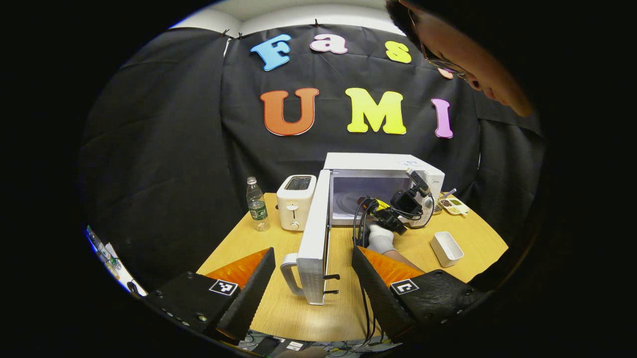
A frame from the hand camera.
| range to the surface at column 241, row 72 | 66.5 cm |
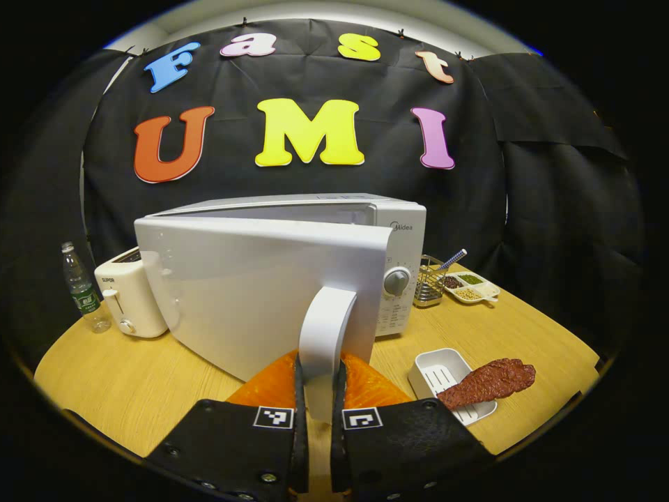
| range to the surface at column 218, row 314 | 17.6 cm |
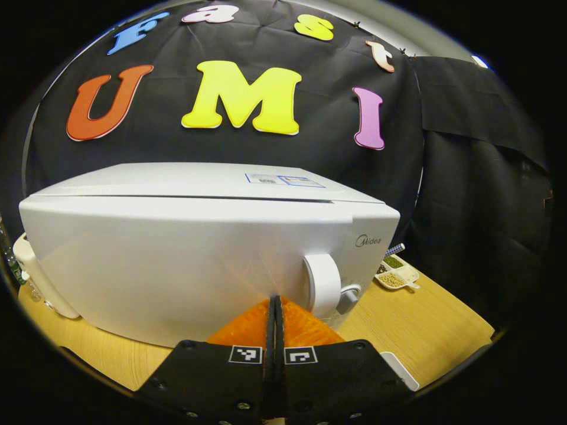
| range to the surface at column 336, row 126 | 58.0 cm |
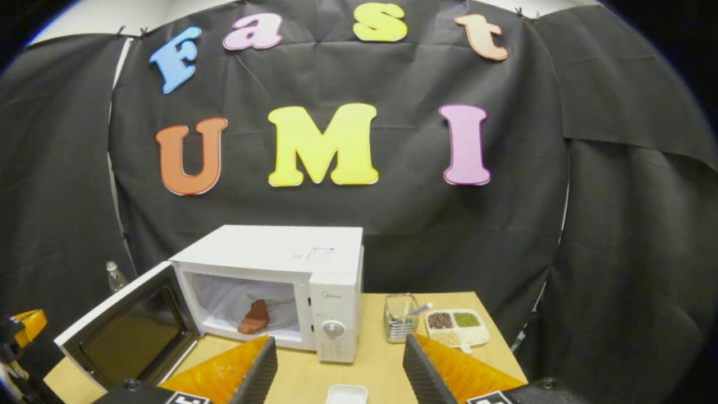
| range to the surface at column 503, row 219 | 83.7 cm |
